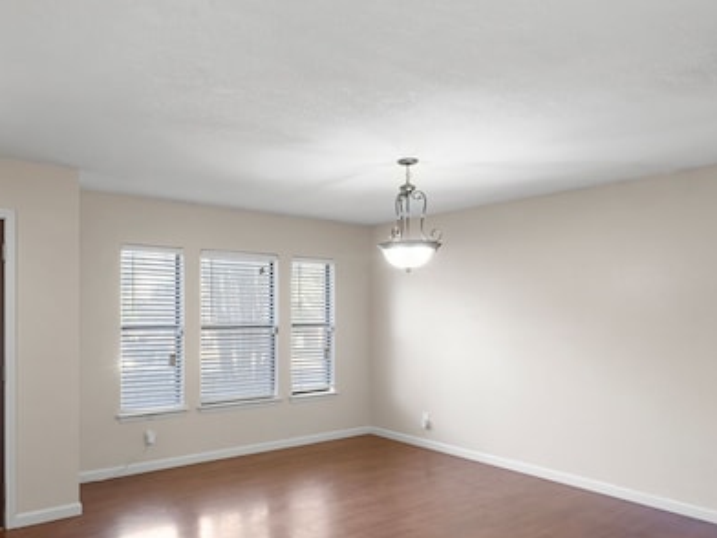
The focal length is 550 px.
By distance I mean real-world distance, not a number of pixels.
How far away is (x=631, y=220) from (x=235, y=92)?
137 inches

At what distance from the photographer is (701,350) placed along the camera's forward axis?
4333mm

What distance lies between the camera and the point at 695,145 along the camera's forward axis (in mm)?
3892

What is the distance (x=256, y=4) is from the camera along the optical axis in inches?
78.0

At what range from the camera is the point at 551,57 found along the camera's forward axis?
253 cm

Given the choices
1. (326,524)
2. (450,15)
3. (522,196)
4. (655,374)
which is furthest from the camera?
(522,196)

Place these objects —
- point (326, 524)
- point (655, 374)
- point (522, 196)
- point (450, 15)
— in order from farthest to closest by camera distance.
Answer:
point (522, 196)
point (655, 374)
point (326, 524)
point (450, 15)

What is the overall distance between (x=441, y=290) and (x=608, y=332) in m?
1.74

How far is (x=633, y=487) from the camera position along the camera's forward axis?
15.0 feet

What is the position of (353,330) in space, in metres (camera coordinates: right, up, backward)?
(-0.09, -0.76, -6.66)

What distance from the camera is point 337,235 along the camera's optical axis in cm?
658

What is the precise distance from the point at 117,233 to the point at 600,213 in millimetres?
4177

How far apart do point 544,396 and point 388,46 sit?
381 centimetres

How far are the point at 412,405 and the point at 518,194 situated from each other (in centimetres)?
254

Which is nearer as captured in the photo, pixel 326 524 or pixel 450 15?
pixel 450 15

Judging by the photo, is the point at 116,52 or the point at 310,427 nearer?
the point at 116,52

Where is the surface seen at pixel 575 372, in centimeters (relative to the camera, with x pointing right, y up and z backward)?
(185, -92, -498)

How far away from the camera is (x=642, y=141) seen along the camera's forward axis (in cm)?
377

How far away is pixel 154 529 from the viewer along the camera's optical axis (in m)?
3.48

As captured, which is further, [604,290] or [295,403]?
[295,403]

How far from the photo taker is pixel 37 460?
11.6 feet

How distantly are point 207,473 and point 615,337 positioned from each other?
146 inches

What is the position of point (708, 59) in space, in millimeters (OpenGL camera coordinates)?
(1456, 870, -2628)
